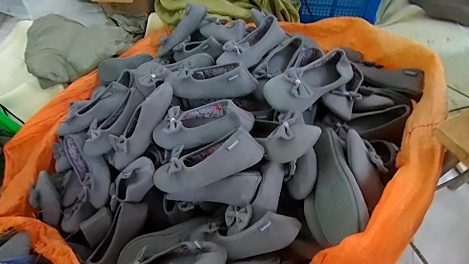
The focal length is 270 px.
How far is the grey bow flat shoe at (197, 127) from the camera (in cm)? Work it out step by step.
Opposite edges: (152, 131), (254, 117)
Real size across the line of sight: about 22.8 cm
Size in the image = sqrt((254 - 152)^2 + (131 - 117)^2) = 103 px
Distance from the camera = focal length * real size / size in the image = 270 * 22.8 / 103 = 59.8 cm
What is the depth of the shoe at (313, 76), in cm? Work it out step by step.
Opposite edges: (270, 105), (349, 60)
Real size across the line of sight: about 19.9 cm
Size in the image = sqrt((349 - 270)^2 + (105 - 60)^2) = 91 px
Distance from the camera = focal length * real size / size in the image = 270 * 19.9 / 91 = 59.0 cm
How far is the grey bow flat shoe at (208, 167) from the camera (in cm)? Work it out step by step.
Opposite edges: (157, 187), (257, 141)
Real size across the line of sight: about 22.7 cm
Size in the image = sqrt((257 - 157)^2 + (187 - 141)^2) = 110 px
Distance from the camera = focal length * real size / size in the image = 270 * 22.7 / 110 = 55.7 cm
